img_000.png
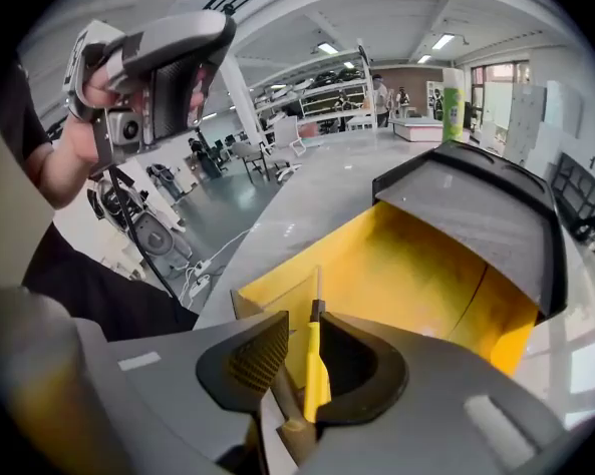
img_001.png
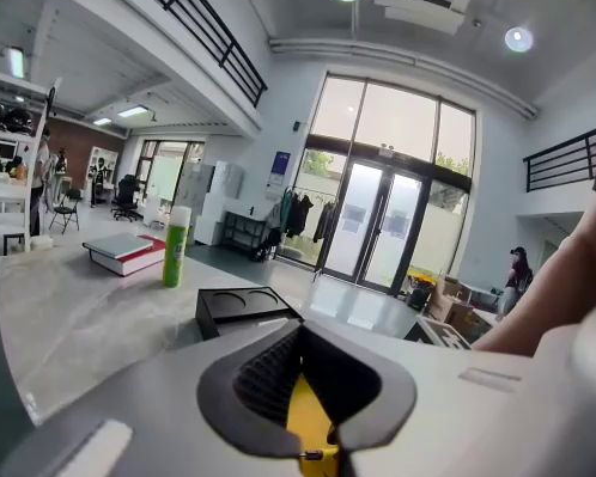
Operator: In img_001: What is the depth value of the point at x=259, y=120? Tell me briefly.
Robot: Approximately 3.162 meters.
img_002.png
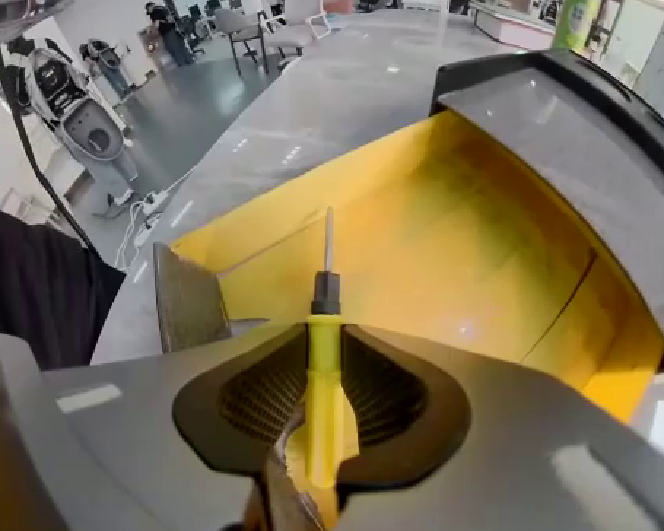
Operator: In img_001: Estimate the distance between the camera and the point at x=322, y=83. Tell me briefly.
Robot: 3.099 meters or so.
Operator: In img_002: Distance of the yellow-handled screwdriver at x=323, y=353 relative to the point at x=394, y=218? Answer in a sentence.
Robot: I'd say 0.093 meters.
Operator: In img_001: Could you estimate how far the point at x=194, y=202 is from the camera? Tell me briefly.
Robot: Looks like 3.246 meters.
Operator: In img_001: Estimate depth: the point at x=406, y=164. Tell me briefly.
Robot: 3.007 meters.
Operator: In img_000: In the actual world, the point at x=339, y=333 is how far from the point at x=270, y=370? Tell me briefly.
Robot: Around 0.054 meters, point to point.
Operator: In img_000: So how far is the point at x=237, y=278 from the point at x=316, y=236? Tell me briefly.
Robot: Close to 0.132 meters.
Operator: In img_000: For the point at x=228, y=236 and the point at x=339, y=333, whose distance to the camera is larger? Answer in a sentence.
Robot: The point at x=228, y=236 is deeper.
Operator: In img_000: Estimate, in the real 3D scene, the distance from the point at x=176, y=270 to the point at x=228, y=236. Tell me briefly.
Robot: approx 0.740 meters
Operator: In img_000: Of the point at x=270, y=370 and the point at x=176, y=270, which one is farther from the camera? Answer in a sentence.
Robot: The point at x=176, y=270 is the more distant one.
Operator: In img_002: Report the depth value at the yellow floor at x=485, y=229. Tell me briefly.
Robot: Maybe 0.128 meters.
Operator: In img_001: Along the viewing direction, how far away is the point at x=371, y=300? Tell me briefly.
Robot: About 2.855 meters.
